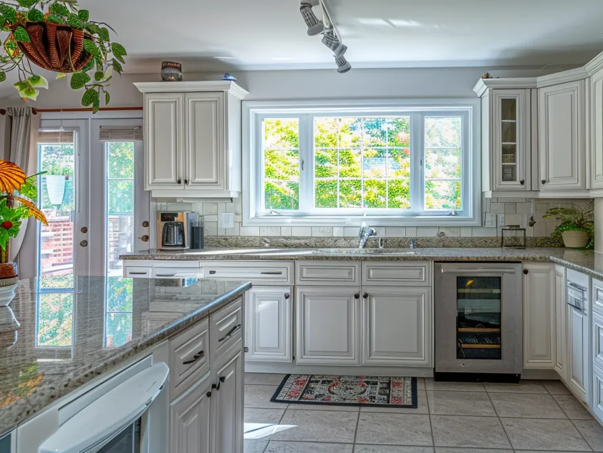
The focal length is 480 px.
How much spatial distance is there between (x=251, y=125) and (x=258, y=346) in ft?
5.86

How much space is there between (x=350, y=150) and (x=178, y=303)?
262cm

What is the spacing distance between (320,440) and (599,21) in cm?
301

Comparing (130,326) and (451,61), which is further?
(451,61)

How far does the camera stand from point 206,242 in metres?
4.17

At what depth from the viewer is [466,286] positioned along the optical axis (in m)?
3.09

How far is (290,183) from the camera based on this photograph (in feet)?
13.5

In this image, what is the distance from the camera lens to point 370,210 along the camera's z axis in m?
3.93

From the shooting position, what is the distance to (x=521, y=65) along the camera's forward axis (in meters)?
3.58

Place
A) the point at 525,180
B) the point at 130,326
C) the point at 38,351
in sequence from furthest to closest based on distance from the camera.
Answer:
the point at 525,180 → the point at 130,326 → the point at 38,351

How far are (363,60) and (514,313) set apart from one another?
2.22 m

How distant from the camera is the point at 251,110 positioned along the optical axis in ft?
13.4

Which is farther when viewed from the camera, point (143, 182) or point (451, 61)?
point (143, 182)

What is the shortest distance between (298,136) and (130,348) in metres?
3.10

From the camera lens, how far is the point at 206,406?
172cm

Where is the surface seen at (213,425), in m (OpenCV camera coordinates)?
(-0.30, 0.71, 1.78)

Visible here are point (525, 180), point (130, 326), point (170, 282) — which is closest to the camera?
point (130, 326)

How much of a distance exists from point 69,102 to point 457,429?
4018 mm

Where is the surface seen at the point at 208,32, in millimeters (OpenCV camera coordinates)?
(-605, -1325, 3432)

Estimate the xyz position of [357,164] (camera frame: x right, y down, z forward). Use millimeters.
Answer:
(485, -519, 3974)

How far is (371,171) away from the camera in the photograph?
3.96 meters

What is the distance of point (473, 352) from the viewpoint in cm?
309

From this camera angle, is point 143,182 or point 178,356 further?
point 143,182
